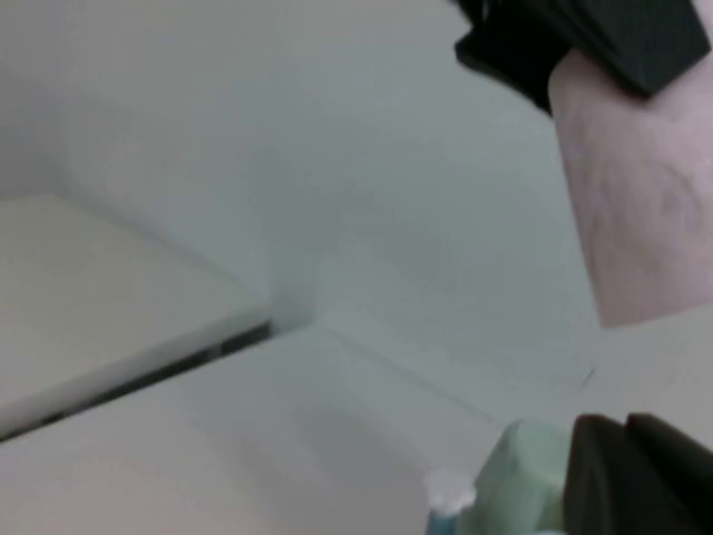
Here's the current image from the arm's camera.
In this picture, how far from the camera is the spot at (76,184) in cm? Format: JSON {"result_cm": 117.0}
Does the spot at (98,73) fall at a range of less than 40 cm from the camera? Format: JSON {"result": false}
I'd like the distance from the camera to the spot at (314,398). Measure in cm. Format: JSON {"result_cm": 68.9}
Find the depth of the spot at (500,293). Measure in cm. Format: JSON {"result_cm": 68.2}
